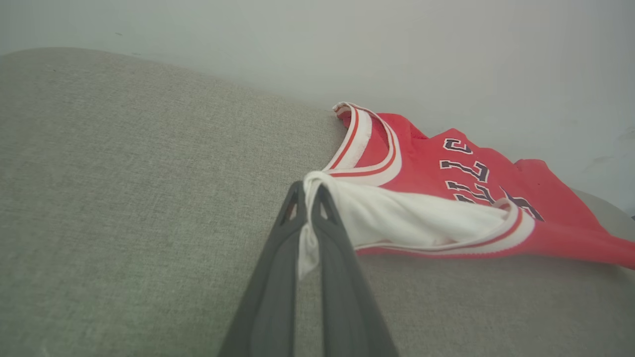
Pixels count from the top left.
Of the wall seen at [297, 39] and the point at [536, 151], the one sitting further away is the point at [536, 151].
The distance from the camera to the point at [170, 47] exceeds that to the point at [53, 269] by 27.1cm.
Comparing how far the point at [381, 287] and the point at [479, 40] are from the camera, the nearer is the point at [381, 287].
